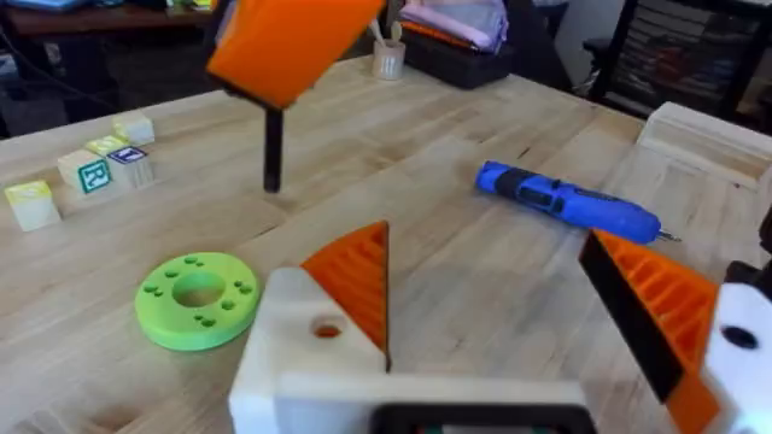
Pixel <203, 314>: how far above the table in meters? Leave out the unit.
0.02
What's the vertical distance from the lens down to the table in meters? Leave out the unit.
0.29
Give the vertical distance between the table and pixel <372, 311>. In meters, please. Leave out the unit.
0.22
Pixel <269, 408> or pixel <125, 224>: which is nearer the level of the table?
pixel <125, 224>
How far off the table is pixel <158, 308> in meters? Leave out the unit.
0.02
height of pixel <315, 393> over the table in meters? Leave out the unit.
0.23
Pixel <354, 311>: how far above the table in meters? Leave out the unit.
0.22
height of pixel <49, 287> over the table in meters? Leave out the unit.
0.00
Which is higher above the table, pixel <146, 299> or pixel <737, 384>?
pixel <737, 384>
